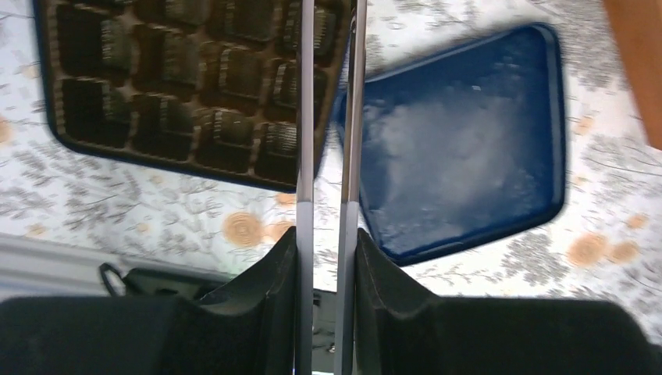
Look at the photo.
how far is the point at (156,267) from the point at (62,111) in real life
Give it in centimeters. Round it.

17cm

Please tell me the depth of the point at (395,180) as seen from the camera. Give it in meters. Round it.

0.31m

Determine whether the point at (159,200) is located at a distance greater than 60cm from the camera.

nope

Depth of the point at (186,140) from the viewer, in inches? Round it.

10in

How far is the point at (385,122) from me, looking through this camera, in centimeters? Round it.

28cm

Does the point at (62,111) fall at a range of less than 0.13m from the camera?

nope

